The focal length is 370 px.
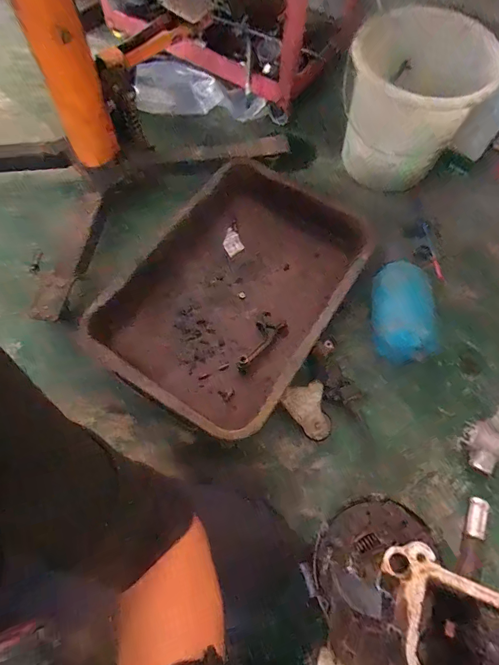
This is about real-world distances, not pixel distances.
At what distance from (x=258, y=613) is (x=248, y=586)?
1.68 inches

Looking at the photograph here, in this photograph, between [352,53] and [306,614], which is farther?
[352,53]

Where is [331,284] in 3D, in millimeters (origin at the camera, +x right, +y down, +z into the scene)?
(189, -110, 839)

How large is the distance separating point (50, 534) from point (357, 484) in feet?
1.892

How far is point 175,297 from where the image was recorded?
0.885m

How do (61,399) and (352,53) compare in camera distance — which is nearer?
(61,399)

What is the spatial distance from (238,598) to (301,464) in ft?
0.852

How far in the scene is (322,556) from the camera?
26.46 inches

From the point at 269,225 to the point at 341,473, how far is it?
0.629 metres

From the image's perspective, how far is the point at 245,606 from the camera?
653 mm

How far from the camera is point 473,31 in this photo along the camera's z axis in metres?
0.895

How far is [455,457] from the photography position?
2.399 ft

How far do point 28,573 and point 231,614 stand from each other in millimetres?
366

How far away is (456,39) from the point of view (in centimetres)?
89.3

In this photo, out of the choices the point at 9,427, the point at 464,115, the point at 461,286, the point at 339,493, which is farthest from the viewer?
the point at 461,286

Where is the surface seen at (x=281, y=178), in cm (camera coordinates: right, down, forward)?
(9.1, -44.7, 105.7)

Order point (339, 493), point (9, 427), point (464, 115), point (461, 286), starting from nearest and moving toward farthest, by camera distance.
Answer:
point (9, 427) < point (339, 493) < point (464, 115) < point (461, 286)

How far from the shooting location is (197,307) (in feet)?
2.852

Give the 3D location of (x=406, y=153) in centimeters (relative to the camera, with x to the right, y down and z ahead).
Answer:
(38.1, -43.4, 88.4)

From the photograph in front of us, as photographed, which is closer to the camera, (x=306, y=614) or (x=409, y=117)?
(x=306, y=614)

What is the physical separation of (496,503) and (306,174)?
922 millimetres

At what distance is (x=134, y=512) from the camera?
2.337 ft

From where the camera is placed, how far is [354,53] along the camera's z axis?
0.817m
